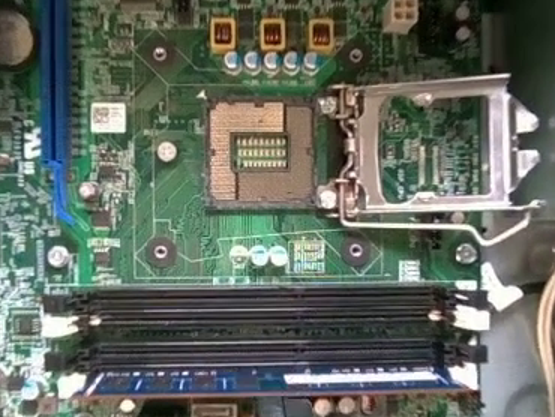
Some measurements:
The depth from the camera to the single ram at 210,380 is 20.9cm.
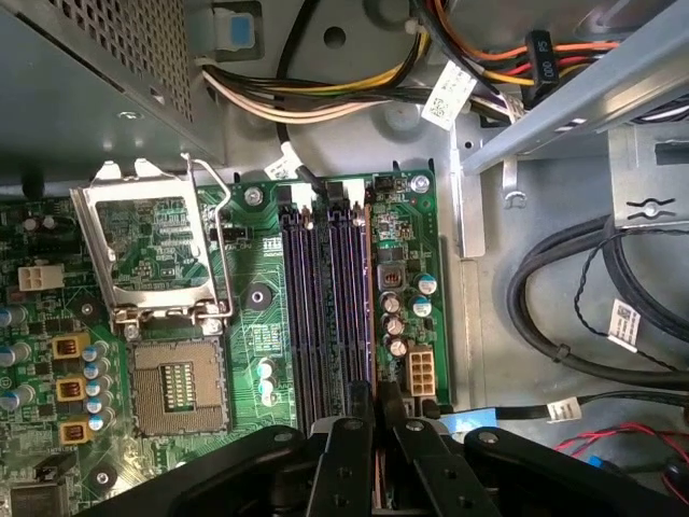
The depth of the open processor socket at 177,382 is 18.5cm.
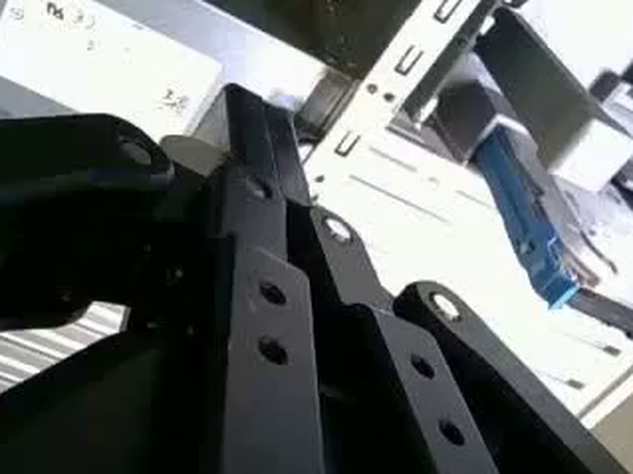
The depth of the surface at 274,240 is 11.0cm.
